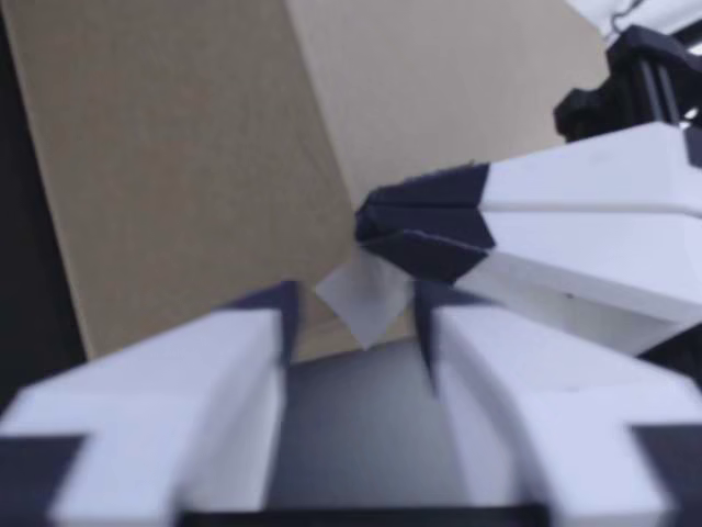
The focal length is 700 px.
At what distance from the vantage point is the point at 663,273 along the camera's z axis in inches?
5.11

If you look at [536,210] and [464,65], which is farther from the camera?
[464,65]

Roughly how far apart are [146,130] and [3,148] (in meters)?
0.057

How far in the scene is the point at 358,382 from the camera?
34.9 centimetres

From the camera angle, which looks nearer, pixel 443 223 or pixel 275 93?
pixel 443 223

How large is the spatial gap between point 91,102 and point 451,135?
0.404ft

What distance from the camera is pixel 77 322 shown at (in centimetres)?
23.8

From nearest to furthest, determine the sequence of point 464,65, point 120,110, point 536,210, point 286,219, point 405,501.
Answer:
point 536,210
point 286,219
point 120,110
point 464,65
point 405,501

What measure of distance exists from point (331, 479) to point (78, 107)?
187 mm

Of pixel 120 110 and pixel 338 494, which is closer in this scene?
pixel 120 110

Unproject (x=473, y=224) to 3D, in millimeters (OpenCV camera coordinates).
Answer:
(21, -7, 144)

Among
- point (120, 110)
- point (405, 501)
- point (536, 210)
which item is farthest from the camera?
point (405, 501)

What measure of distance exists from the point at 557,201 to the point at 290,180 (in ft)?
0.252

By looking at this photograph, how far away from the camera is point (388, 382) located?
0.369 metres

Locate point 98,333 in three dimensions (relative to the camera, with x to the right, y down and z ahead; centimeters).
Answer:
(-9.2, 2.4, 23.3)

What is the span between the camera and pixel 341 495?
1.028 feet

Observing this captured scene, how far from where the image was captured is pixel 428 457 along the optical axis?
0.373 m

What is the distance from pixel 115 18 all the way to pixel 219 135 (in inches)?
2.61

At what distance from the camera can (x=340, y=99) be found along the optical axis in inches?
7.55

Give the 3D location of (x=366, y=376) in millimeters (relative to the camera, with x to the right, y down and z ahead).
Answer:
(-3, 59, 356)

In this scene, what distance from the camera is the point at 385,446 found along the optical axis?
0.349 m

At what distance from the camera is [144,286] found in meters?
0.221
